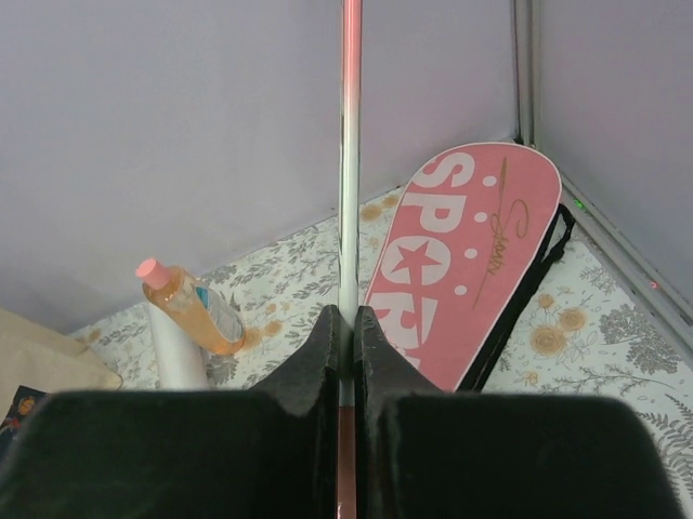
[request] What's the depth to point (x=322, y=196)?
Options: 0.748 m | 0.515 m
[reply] 0.748 m
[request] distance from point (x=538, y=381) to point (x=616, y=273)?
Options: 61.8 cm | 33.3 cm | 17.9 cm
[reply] 17.9 cm
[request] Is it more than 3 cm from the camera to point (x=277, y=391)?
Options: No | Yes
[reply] Yes
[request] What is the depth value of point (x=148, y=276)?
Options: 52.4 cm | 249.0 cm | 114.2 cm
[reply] 52.4 cm
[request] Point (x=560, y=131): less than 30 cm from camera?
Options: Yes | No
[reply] No
